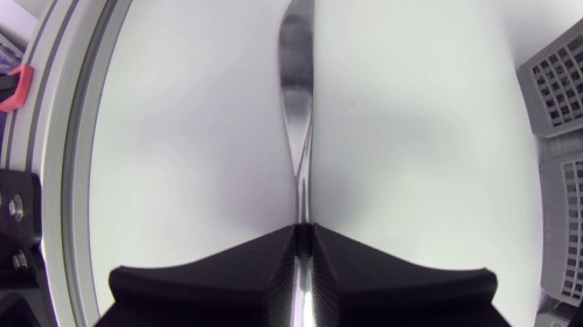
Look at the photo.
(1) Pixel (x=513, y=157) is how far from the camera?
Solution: 111 mm
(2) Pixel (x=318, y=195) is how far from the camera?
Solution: 118 mm
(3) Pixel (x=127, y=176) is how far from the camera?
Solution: 127 mm
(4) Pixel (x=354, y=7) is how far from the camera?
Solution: 128 mm
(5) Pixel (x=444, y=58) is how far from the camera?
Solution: 121 mm
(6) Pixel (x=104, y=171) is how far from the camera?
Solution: 129 mm
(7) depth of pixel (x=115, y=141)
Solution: 130 mm
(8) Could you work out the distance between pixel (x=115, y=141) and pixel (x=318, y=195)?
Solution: 119 mm
